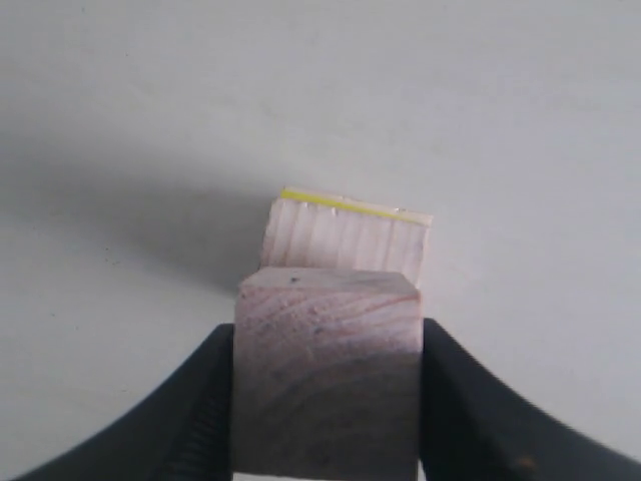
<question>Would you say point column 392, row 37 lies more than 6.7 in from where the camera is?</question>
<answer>Yes</answer>
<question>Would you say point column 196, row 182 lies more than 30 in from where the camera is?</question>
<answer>No</answer>
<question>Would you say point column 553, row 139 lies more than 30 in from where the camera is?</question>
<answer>No</answer>
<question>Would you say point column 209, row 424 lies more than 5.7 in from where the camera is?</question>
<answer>No</answer>
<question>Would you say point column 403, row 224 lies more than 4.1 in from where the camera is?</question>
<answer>Yes</answer>
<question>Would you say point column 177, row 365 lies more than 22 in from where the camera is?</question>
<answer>No</answer>
